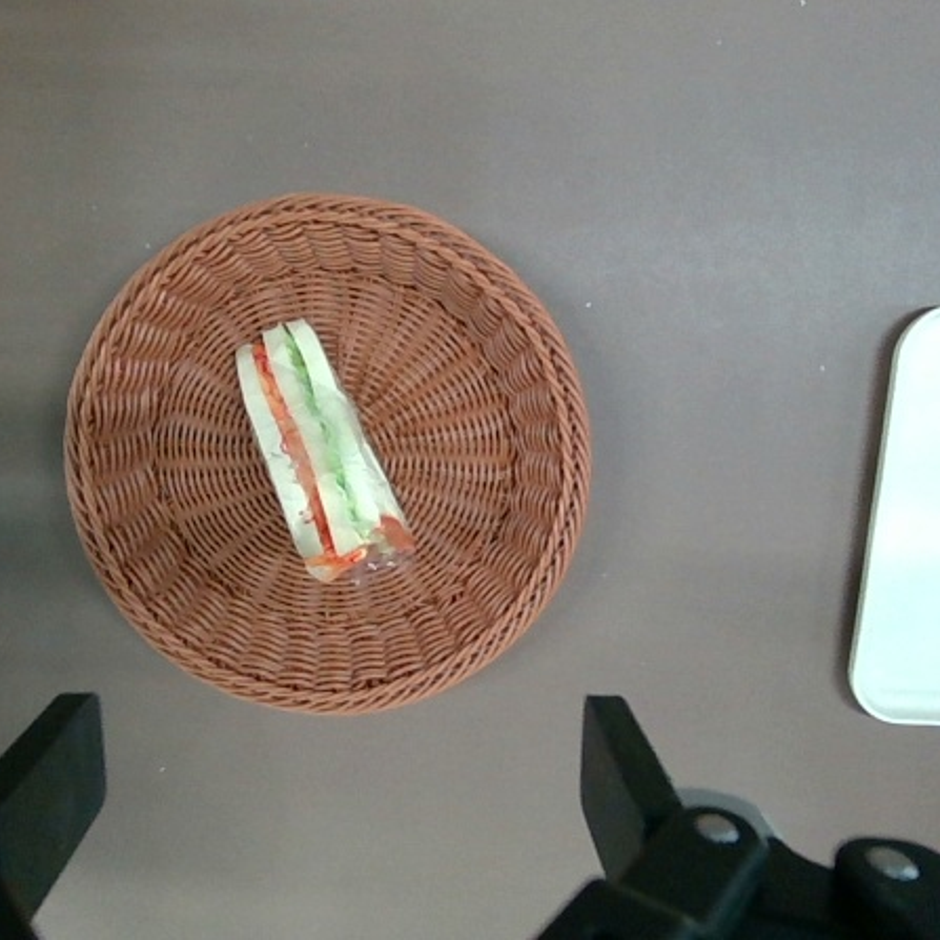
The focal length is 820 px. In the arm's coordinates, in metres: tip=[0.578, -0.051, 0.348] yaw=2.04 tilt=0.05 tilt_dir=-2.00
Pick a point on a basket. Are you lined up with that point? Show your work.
Basket: at (467, 333)
Going straight down, the gripper lands at: (402, 464)
Error right in the picture: about 0.039 m
Error up in the picture: about 0.077 m
Picture right, in the arm's axes = (cos(yaw), sin(yaw)) = (cos(2.04), sin(2.04)) = (-0.452, 0.892)
Picture up, in the arm's axes = (-sin(yaw), cos(yaw)) = (-0.892, -0.452)
Move = error right * picture right + error up * picture up = 0.039 * (-0.452, 0.892) + 0.077 * (-0.892, -0.452) = (-0.086, 0.000) m
Target = tip + move = (0.578, -0.051) + (-0.086, 0.000) = (0.492, -0.051) m
Distance to move = sqrt((-0.086)^2 + 0.000^2) = 0.086 m
Lined up (within 0.02 m)? 0.086 >= 0.02, so no
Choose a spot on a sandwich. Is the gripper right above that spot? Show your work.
Sandwich: at (316, 459)
Going straight down, the gripper lands at: (402, 464)
Error right in the picture: about -0.040 m
Error up in the picture: about 0.015 m
Picture right, in the arm's axes = (cos(yaw), sin(yaw)) = (cos(2.04), sin(2.04)) = (-0.452, 0.892)
Picture up, in the arm's axes = (-sin(yaw), cos(yaw)) = (-0.892, -0.452)
Move = error right * picture right + error up * picture up = -0.040 * (-0.452, 0.892) + 0.015 * (-0.892, -0.452) = (0.005, -0.042) m
Target = tip + move = (0.578, -0.051) + (0.005, -0.042) = (0.583, -0.093) m
Distance to move = sqrt(0.005^2 + (-0.042)^2) = 0.042 m
Lined up (within 0.02 m)? 0.042 >= 0.02, so no
